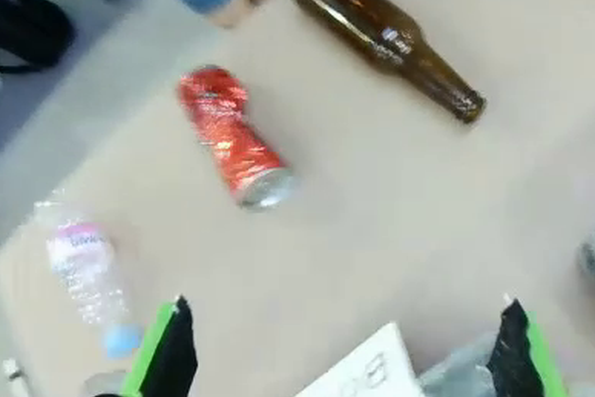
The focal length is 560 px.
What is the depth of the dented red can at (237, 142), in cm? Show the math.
Real size ≈ 13.7 cm
Endpoints: (197, 69), (271, 205)
Apparent size = √((271 − 197)² + (205 − 69)²) = 155 px
Distance = focal length × real size / apparent size = 560 × 13.7 / 155 = 49.5 cm
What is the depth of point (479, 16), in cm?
44.8
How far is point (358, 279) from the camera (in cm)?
43.8
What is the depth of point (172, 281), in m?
0.496
